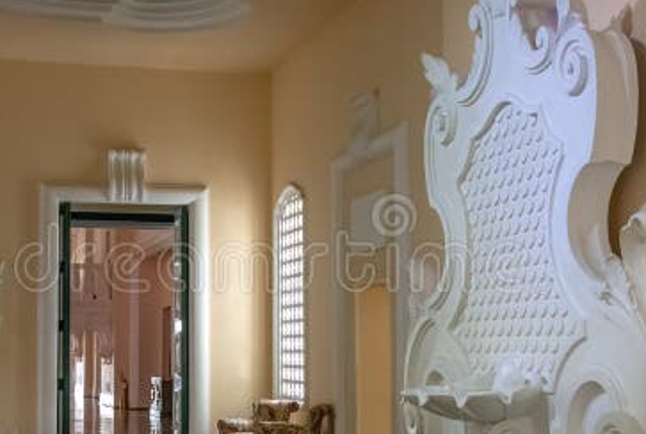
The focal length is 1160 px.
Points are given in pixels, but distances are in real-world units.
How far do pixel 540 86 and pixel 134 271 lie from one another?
14.6 metres

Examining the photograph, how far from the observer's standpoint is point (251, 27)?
10071 millimetres

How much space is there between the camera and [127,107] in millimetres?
11241

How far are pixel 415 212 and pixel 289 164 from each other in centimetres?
324

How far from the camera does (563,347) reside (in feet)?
16.6

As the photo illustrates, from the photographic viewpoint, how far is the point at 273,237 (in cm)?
1135

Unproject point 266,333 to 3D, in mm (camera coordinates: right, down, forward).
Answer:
(-560, 1142, 11308)

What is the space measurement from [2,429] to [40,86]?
326 cm

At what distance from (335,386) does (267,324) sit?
6.88 feet

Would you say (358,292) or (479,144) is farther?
(358,292)

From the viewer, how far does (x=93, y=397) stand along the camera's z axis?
2298 centimetres

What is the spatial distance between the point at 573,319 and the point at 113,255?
53.2 ft

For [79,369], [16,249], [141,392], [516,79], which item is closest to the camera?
[516,79]

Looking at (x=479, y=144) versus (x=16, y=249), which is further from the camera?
(x=16, y=249)

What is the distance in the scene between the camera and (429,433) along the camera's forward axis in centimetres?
641

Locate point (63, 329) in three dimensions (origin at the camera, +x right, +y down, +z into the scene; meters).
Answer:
(-2.47, 1.07, 10.91)

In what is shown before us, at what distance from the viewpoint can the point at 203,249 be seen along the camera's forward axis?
1127cm

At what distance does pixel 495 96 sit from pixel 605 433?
6.38ft

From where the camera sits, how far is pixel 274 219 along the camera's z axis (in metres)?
11.3

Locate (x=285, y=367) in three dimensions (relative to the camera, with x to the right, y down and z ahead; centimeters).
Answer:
(-35, 139, 1068)

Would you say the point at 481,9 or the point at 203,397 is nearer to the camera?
the point at 481,9

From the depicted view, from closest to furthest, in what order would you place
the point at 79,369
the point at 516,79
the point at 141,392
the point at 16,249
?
the point at 516,79
the point at 16,249
the point at 141,392
the point at 79,369

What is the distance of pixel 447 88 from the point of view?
6.22 metres
